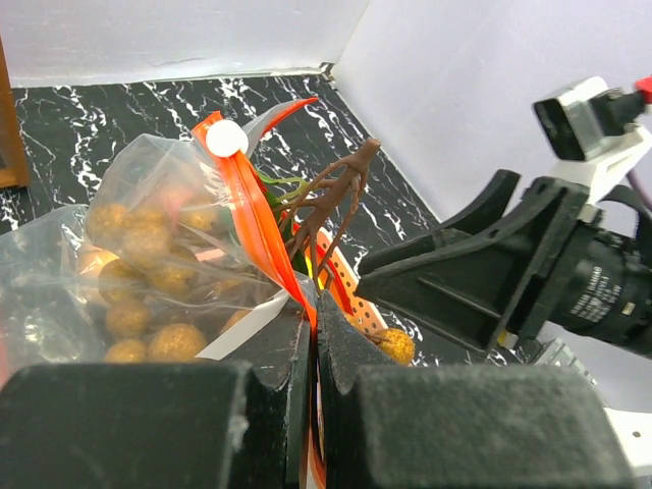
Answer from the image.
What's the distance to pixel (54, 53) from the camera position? 54.7 centimetres
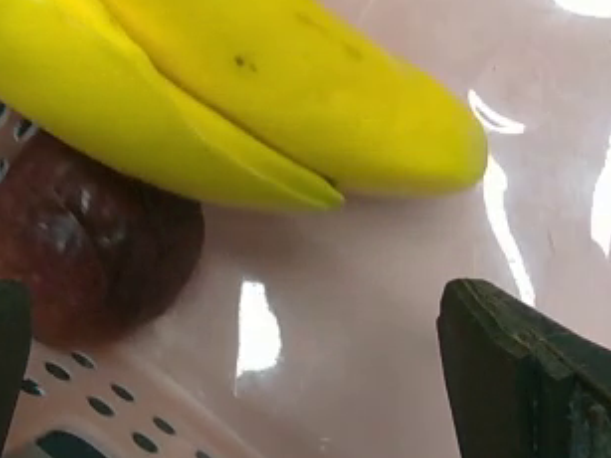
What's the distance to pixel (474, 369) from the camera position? 12.8 centimetres
